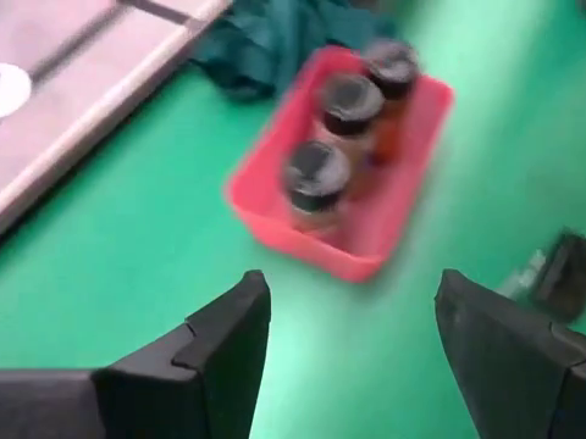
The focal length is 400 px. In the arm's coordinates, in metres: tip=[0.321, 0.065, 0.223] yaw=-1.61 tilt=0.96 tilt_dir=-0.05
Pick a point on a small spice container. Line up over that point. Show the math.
Small spice container: pixel (391, 56)
Going straight down, the gripper lands at: (326, 416)
Error right in the picture ≈ 0.048 m
Error up in the picture ≈ 0.224 m
Picture right, in the arm's axes = (cos(yaw), sin(yaw)) = (cos(-1.61), sin(-1.61)) = (-0.039, -0.999)
Picture up, in the arm's axes = (-sin(yaw), cos(yaw)) = (0.999, -0.039)
Move = error right × picture right + error up × picture up = 0.048 × (-0.039, -0.999) + 0.224 × (0.999, -0.039) = (0.222, -0.057) m
Target = tip + move = (0.321, 0.065) + (0.222, -0.057) = (0.543, 0.008) m
Length of the move = √(0.222² + (-0.057)²) = 0.229 m
Lined up before moving (within 0.02 m)? 0.229 ≥ 0.02, so no
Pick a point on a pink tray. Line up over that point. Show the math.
Pink tray: pixel (402, 174)
Going straight down, the gripper lands at: (326, 416)
Error right in the picture ≈ 0.074 m
Error up in the picture ≈ 0.202 m
Picture right, in the arm's axes = (cos(yaw), sin(yaw)) = (cos(-1.61), sin(-1.61)) = (-0.039, -0.999)
Picture up, in the arm's axes = (-sin(yaw), cos(yaw)) = (0.999, -0.039)
Move = error right × picture right + error up × picture up = 0.074 × (-0.039, -0.999) + 0.202 × (0.999, -0.039) = (0.199, -0.082) m
Target = tip + move = (0.321, 0.065) + (0.199, -0.082) = (0.520, -0.017) m
Length of the move = √(0.199² + (-0.082)²) = 0.215 m
Lined up before moving (within 0.02 m)? 0.215 ≥ 0.02, so no
